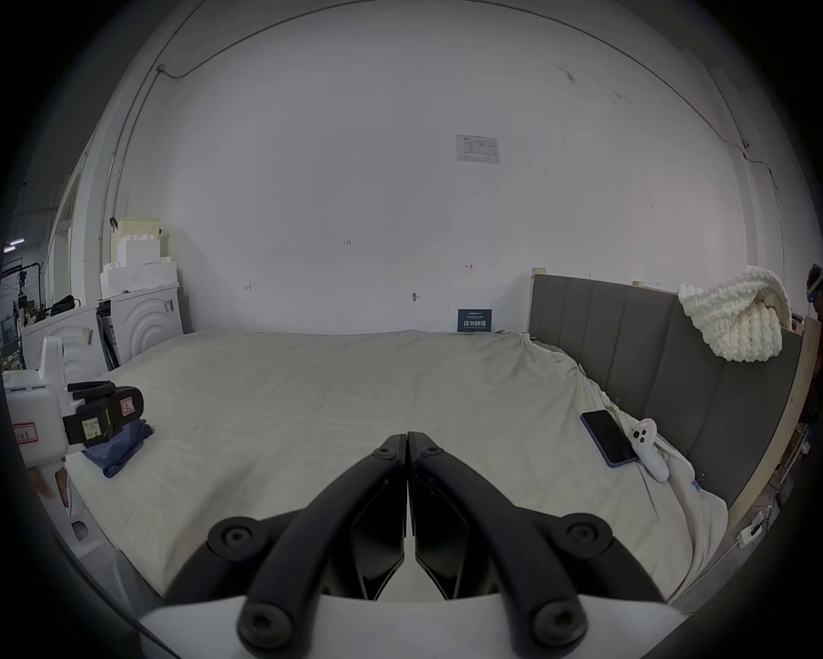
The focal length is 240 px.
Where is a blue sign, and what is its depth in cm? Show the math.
Pixel: (470, 319)
Endpoints: (458, 320), (491, 320)
Size in the image = 491 − 458 = 33 px
True size ≈ 17.5 cm
Depth = focal length × true size ÷ size in the image = 240 × 17.5 ÷ 33 = 127.3 cm
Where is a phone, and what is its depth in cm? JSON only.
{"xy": [613, 447], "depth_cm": 33.4}
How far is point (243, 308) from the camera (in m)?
1.250
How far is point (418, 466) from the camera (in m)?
0.077
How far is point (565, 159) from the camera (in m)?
0.965
